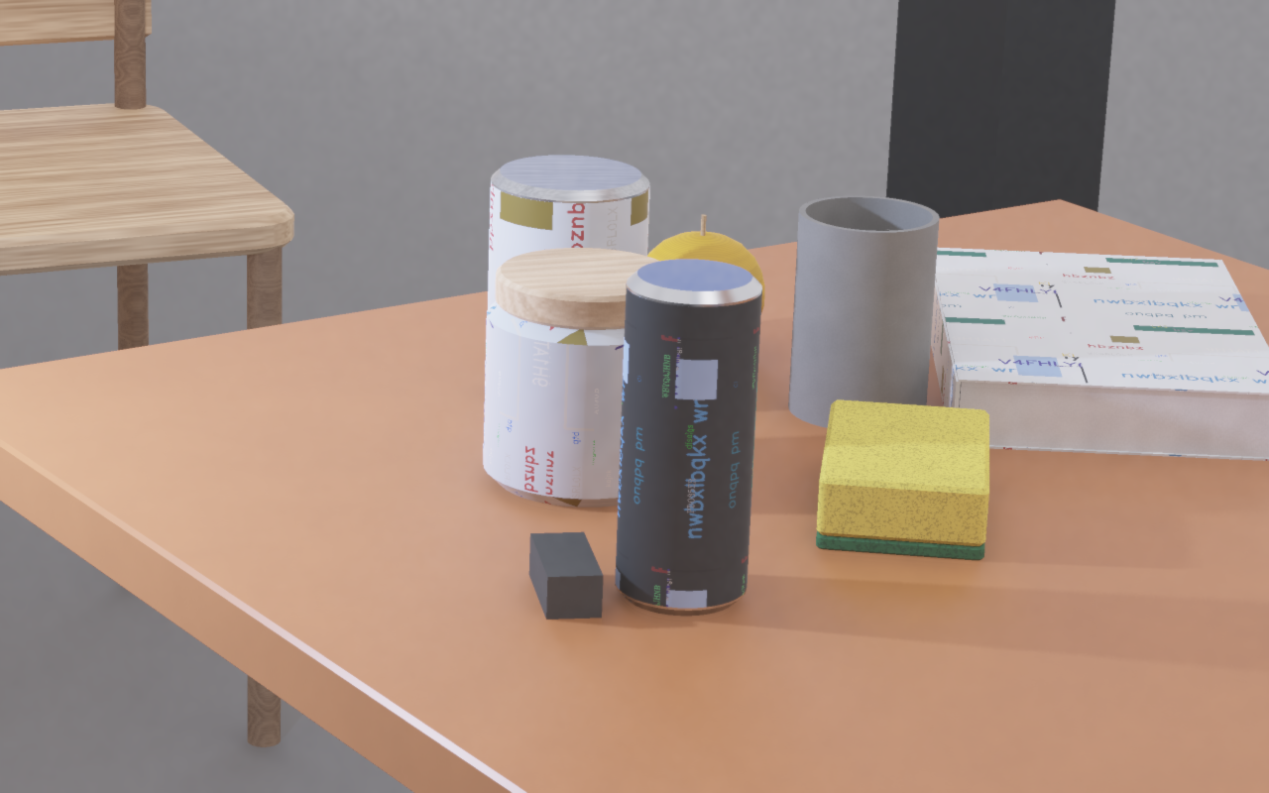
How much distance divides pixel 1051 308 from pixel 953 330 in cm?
6.8

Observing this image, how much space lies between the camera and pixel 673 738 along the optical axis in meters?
1.163

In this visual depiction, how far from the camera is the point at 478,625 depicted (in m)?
1.257

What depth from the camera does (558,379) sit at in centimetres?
136.5

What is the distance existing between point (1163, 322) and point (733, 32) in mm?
4010

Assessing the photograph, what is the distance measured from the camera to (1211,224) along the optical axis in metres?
4.431

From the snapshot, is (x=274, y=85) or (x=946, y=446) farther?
(x=274, y=85)

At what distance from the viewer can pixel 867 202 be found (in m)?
1.527

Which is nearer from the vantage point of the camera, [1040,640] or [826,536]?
[1040,640]

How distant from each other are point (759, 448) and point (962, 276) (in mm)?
216

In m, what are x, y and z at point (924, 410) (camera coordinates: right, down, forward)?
(0.129, 0.006, 1.430)

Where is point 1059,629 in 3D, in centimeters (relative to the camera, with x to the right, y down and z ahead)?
(16.8, 9.3, 127.5)

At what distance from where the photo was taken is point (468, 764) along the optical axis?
1142mm

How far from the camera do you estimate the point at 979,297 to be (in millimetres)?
1599

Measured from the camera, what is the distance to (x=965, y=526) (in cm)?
133.9

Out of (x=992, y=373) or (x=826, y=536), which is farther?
(x=992, y=373)

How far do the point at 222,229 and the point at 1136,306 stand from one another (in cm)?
110.4
